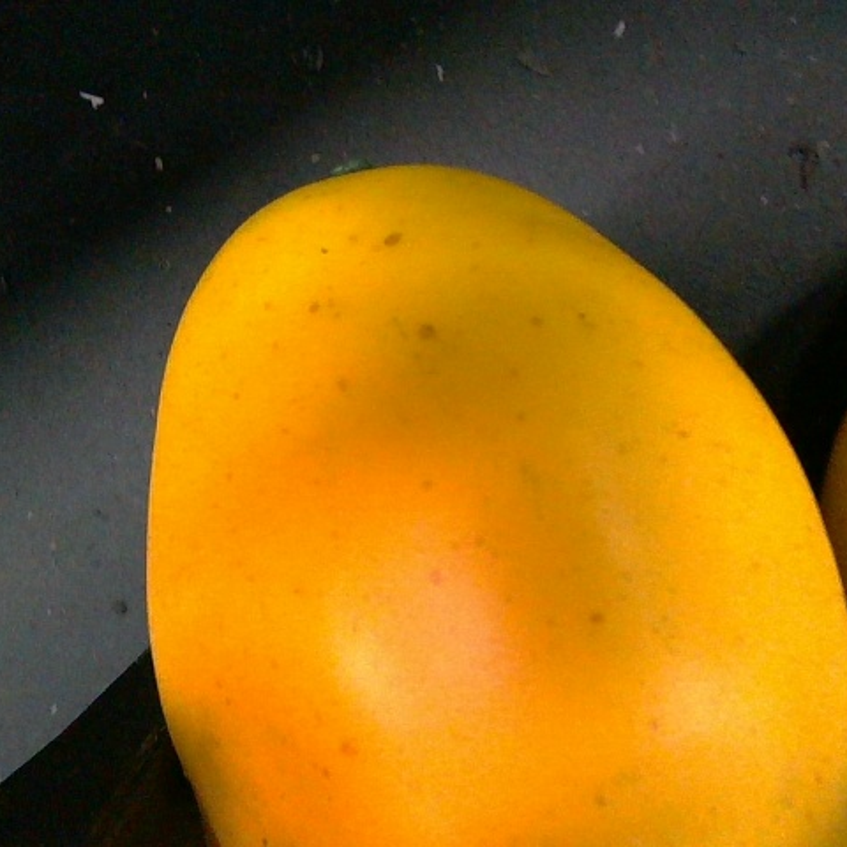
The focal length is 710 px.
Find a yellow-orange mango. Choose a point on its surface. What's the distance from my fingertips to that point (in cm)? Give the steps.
Where the fingertips would meet: pixel (468, 589), depth ≈ 10.0 cm
Yellow-orange mango: pixel (484, 530), depth ≈ 5.6 cm
Ahead = object depth - fingertip depth = 5.6 - 10.0 = -4.4 cm
Right of the fingertips ≈ -0.2 cm
Down from the fingertips ≈ -1.5 cm
Straight-line distance = √(ahead² + right² + down²) = √((-4.4)² + (-0.2)² + (-1.5)²) = 4.7 cm
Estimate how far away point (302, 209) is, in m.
0.07
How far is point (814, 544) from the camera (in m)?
0.06
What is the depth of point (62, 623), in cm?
11.7
